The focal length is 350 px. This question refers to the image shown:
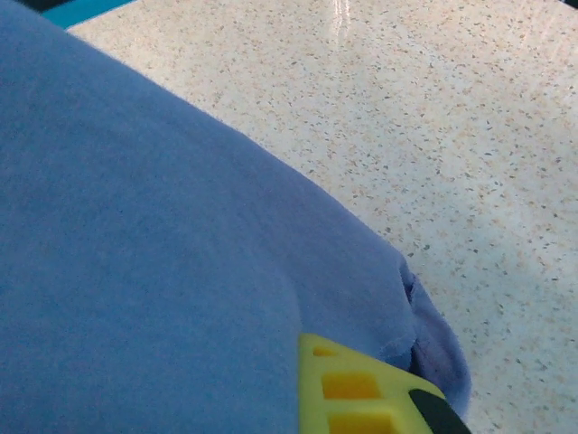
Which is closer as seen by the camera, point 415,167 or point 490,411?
point 490,411

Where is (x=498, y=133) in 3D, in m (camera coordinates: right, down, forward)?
(0.157, -0.066, 0.264)

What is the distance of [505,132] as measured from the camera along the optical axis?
0.864 feet

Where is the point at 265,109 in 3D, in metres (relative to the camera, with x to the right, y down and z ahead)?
(-0.022, -0.095, 0.303)

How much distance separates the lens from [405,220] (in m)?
0.238

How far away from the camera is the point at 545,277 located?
0.688 ft

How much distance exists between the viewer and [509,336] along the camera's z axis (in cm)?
19.6

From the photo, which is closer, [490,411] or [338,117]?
[490,411]

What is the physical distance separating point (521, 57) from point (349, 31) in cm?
15.3

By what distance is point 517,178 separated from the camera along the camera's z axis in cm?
24.4

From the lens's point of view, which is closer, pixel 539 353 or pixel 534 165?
pixel 539 353

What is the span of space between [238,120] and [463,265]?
20.6 cm

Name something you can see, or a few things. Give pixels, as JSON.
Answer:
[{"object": "fabric", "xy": [163, 227]}]

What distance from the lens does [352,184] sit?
0.842ft

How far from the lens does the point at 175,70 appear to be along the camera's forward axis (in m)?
0.344

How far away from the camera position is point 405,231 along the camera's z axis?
0.770 ft

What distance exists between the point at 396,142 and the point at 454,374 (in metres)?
0.165

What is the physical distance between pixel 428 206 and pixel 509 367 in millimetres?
106
